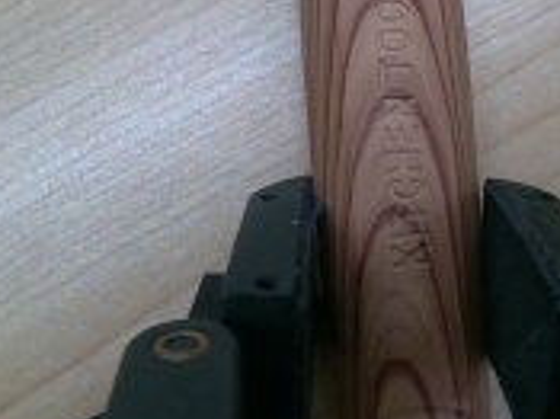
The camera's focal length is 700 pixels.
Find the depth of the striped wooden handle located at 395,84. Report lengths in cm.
8.2 centimetres
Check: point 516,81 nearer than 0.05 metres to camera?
No
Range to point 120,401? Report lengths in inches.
2.5 inches
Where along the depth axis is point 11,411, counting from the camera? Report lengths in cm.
11.6 centimetres
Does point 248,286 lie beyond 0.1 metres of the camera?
No
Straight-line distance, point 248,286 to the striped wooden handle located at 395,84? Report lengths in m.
0.030 metres
